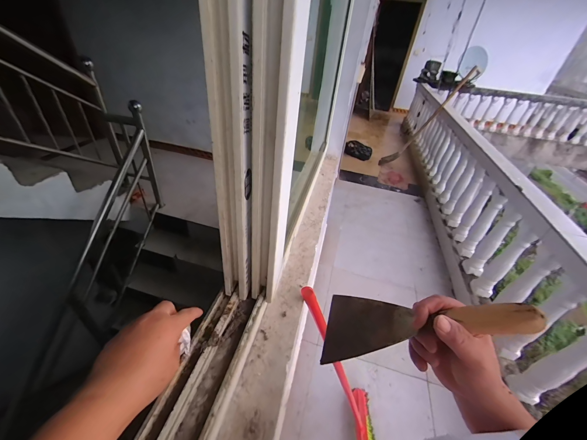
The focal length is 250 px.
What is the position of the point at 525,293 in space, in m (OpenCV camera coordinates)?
(1.204, 0.382, 1.323)

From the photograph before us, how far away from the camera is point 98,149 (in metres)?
1.86

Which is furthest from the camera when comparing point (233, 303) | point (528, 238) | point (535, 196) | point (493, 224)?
point (493, 224)

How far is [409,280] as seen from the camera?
185.3 cm

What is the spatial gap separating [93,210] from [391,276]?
2.16 meters

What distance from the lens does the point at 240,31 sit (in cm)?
21.7

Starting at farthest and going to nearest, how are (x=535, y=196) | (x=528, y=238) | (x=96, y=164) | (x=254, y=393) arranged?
(x=96, y=164)
(x=528, y=238)
(x=535, y=196)
(x=254, y=393)

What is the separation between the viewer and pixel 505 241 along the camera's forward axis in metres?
1.52

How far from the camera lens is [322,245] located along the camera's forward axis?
200.1 cm

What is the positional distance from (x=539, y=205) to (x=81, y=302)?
2651 mm

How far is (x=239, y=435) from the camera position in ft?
1.07

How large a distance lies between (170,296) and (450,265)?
2.20 m

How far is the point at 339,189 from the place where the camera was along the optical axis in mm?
2541

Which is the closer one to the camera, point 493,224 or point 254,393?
point 254,393

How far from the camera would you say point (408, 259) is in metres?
1.99

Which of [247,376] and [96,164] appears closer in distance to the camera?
[247,376]

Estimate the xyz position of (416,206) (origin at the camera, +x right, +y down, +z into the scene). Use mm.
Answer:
(1246, -132, 2573)

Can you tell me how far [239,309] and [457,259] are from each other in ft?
6.24

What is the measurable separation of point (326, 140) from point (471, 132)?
1672mm

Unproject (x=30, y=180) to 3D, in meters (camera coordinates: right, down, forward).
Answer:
(-1.483, -0.221, 1.436)

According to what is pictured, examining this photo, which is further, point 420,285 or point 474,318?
point 420,285

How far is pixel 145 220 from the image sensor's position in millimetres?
2192

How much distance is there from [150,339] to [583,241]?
1.47m
